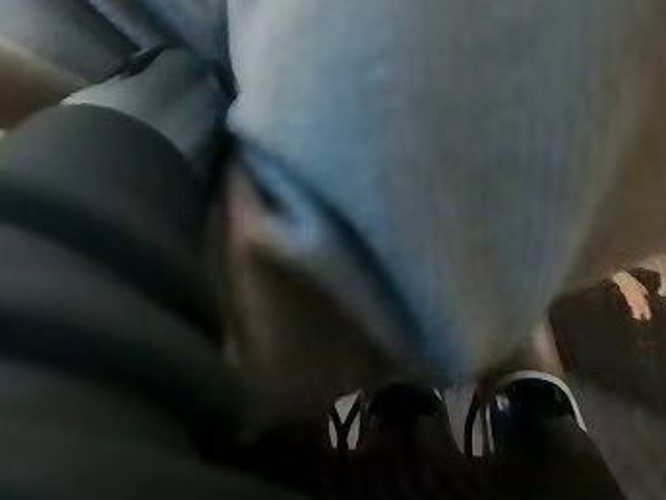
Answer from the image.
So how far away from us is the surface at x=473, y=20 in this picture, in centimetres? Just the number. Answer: 5.9
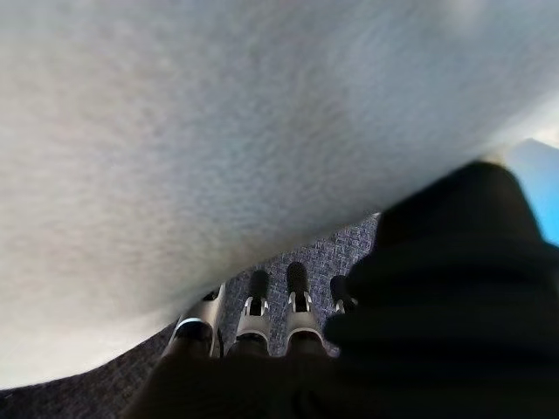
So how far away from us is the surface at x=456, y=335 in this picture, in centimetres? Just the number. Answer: 4.2
